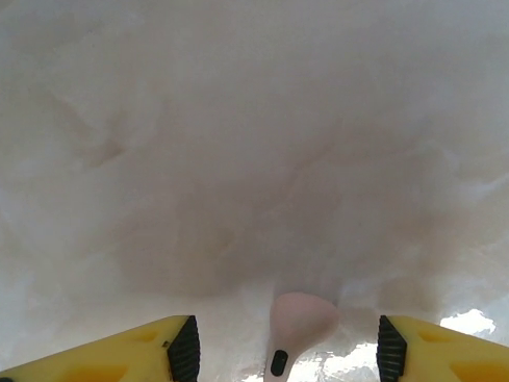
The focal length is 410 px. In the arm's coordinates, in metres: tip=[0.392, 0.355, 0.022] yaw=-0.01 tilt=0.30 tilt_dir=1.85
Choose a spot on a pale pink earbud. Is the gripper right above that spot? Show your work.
Pale pink earbud: at (303, 320)
Spot straight below the gripper: (291, 319)
Offset right in the picture ≈ 0.003 m
Offset up in the picture ≈ 0.000 m
Picture right, in the arm's axes = (cos(yaw), sin(yaw)) = (cos(-0.01), sin(-0.01)) = (1.000, -0.010)
Picture up, in the arm's axes = (-sin(yaw), cos(yaw)) = (0.010, 1.000)
Move = offset right × picture right + offset up × picture up = 0.003 × (1.000, -0.010) + 0.000 × (0.010, 1.000) = (0.003, 0.000) m
New position = tip + move = (0.392, 0.355) + (0.003, 0.000) = (0.395, 0.355) m
Distance to move = √(0.003² + 0.000²) = 0.003 m
Lined up (within 0.02 m)? 0.003 < 0.02, so yes
